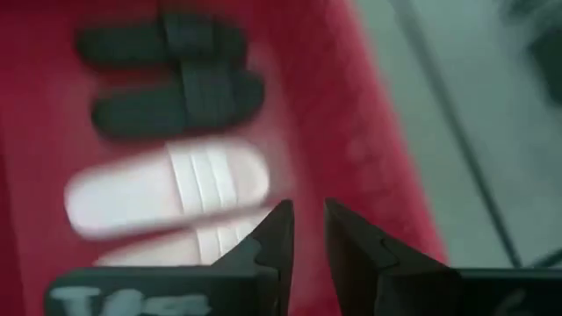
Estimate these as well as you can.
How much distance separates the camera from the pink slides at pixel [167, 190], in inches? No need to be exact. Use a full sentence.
The camera sees the pink slides at pixel [167, 190] at a depth of 14 in.
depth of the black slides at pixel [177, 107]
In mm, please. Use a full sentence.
The distance between the lens and the black slides at pixel [177, 107] is 386 mm.
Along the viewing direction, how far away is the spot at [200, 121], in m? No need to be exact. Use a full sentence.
The estimated depth of the spot at [200, 121] from the camera is 0.39 m.
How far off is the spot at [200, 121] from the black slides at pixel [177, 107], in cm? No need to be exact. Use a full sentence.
The distance of the black slides at pixel [177, 107] from the spot at [200, 121] is about 4 cm.
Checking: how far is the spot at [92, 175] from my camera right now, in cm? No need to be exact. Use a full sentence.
From the lens, the spot at [92, 175] is about 37 cm away.
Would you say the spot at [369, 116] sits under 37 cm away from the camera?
yes
